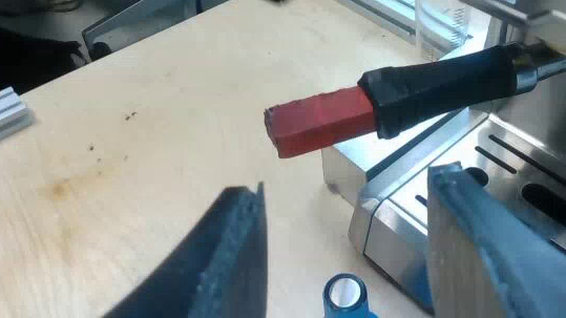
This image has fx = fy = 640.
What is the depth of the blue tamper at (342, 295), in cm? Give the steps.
Real span ≈ 2.5 cm
Edge pixels: (322, 295), (368, 295)
Span in pixels = 368 - 322 = 46 px
Distance = focal length × real span / span in pixels = 640 × 2.5 / 46 = 34.8 cm
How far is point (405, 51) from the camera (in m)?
0.645
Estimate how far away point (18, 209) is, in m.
0.513
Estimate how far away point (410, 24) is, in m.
0.645
